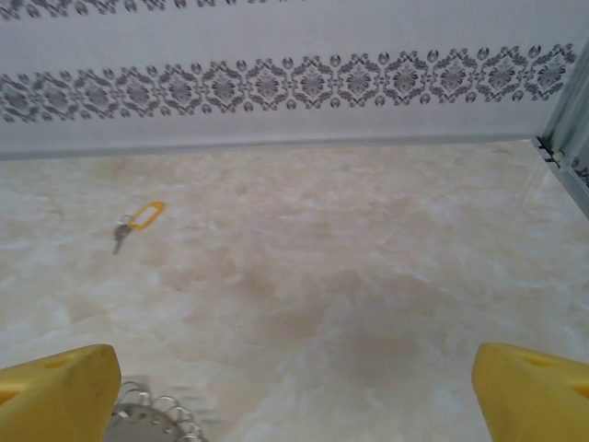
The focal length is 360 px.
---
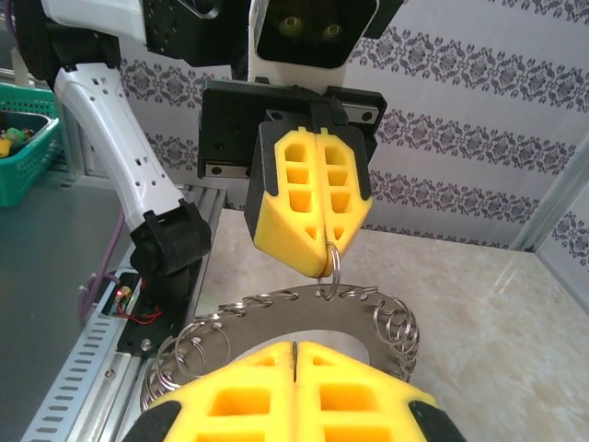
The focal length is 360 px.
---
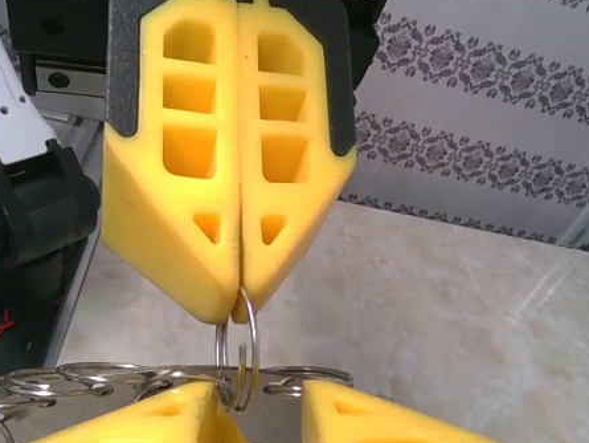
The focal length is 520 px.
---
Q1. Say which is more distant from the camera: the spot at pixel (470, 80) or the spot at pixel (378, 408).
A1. spot at pixel (470, 80)

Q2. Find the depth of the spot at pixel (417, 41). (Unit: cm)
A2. 66.1

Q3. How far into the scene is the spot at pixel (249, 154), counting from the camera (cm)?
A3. 10.0

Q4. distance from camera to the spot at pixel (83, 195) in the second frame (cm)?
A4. 66.9

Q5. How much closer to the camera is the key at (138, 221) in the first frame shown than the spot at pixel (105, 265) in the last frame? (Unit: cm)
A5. 9.0

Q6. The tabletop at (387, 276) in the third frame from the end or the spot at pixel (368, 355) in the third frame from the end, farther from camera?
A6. tabletop at (387, 276) in the third frame from the end

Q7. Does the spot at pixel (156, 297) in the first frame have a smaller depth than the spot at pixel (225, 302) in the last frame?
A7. No.

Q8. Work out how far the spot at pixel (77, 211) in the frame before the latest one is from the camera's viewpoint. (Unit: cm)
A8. 62.9

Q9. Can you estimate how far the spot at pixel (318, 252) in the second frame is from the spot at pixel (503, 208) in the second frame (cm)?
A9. 83.8

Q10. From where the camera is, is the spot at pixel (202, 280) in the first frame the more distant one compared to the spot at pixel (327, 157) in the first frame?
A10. No.

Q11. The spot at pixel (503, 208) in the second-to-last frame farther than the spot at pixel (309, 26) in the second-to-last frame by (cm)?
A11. 68.5

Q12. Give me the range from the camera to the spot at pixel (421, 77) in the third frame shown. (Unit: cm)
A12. 69.4

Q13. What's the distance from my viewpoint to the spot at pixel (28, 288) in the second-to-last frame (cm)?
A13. 48.2

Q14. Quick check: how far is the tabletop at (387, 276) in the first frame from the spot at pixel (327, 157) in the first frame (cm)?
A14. 19.9

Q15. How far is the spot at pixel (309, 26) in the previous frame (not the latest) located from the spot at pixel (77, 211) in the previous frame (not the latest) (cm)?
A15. 61.9

